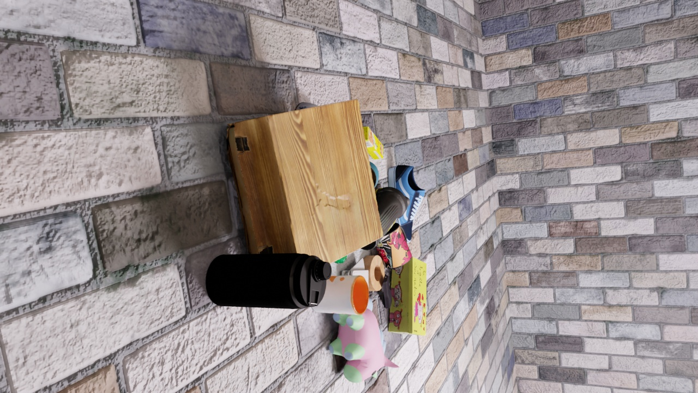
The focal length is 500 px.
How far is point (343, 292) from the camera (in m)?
1.039
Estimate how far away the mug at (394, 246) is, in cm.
138.0
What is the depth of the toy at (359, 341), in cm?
116.4
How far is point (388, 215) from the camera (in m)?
1.279
